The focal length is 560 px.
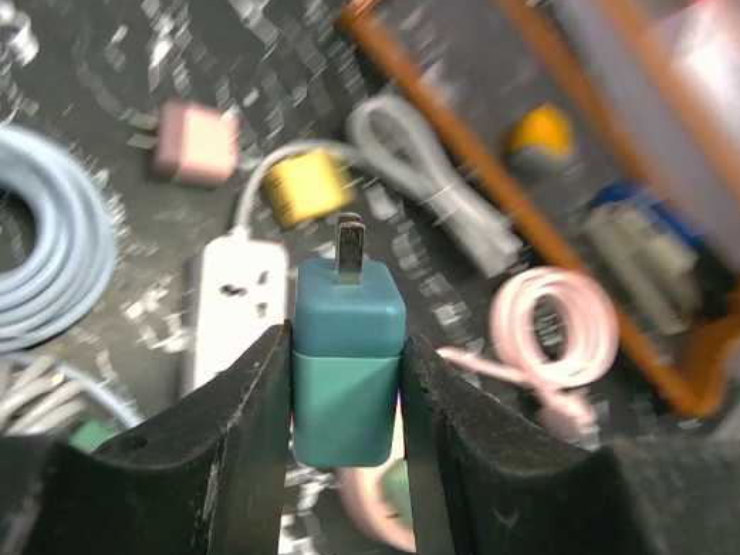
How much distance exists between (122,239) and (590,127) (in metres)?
0.46

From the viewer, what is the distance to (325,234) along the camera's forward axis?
394mm

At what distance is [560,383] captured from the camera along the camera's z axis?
18.00 inches

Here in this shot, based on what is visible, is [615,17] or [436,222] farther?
[436,222]

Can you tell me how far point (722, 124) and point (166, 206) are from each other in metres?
0.40

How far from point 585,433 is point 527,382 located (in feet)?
0.21

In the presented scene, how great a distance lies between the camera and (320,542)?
34.9cm

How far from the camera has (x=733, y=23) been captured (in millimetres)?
434

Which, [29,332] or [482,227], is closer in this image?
[29,332]

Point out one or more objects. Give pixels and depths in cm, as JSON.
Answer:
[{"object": "white power strip", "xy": [233, 308], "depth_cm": 31.8}, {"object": "teal plug", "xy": [351, 396], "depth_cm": 13.3}]

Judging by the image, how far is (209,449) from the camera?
71mm

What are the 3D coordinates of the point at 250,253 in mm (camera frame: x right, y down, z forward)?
(-71, -14, 329)

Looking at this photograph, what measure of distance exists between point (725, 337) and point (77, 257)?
0.58 m

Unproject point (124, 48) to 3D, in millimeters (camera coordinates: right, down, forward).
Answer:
(-155, -145, 344)

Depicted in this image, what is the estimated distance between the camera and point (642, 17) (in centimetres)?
37.5

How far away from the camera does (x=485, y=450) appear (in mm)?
72

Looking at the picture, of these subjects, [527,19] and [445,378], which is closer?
[445,378]

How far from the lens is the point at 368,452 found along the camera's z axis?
139 mm
